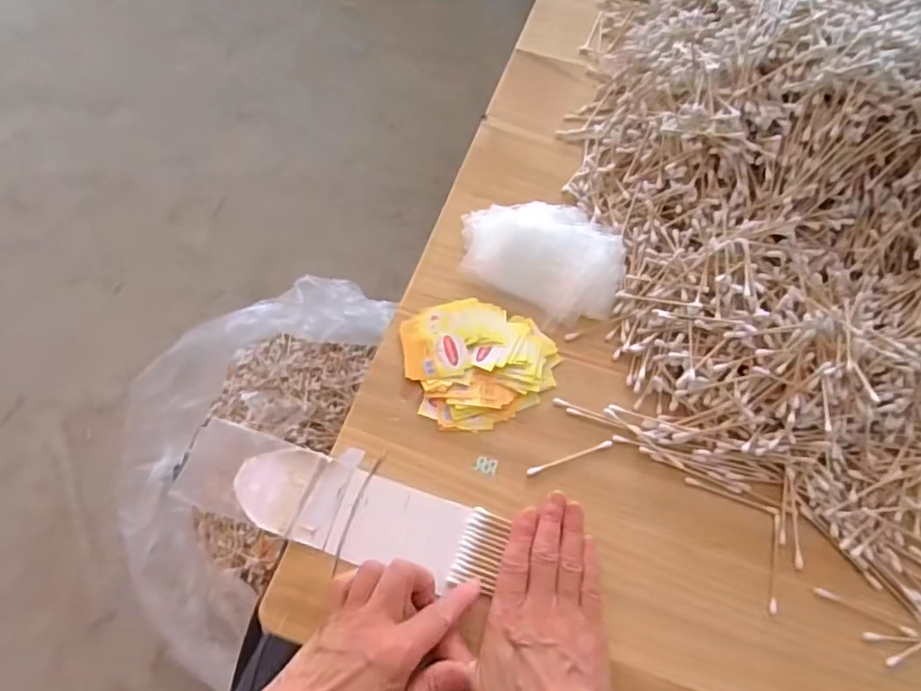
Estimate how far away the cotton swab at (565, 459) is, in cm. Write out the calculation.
Edge pixels: (525, 474), (613, 442)
Real size: about 7.1 cm
Apparent size = sqrt((613 - 525)^2 + (474 - 442)^2) = 94 px
Focal length: about 610 px
Distance = focal length * real size / apparent size = 610 * 7.1 / 94 = 46.1 cm
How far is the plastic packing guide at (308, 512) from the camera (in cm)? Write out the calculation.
Edge pixels: (191, 447), (460, 544)
Real size: about 20.5 cm
Apparent size = sqrt((460 - 191)^2 + (544 - 447)^2) = 286 px
Distance = focal length * real size / apparent size = 610 * 20.5 / 286 = 43.7 cm
